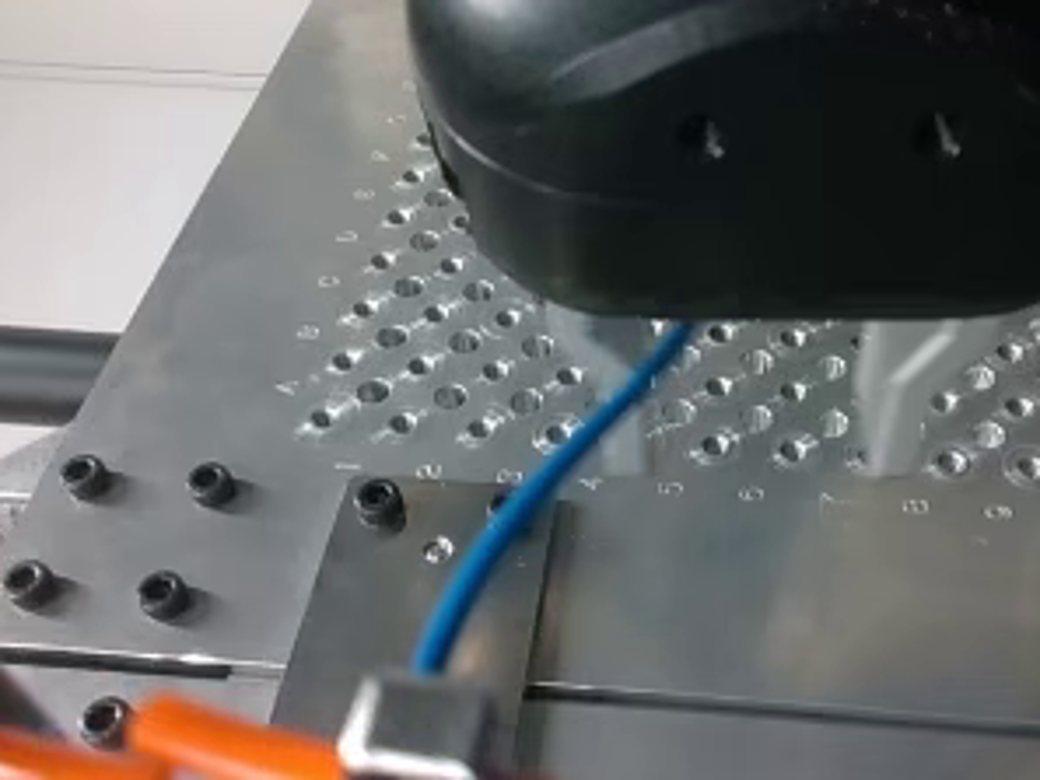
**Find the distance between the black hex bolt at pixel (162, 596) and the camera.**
239 mm.

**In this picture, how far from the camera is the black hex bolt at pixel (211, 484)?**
258 mm.

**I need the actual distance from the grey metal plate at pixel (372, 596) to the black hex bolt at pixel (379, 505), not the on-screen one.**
23 mm.

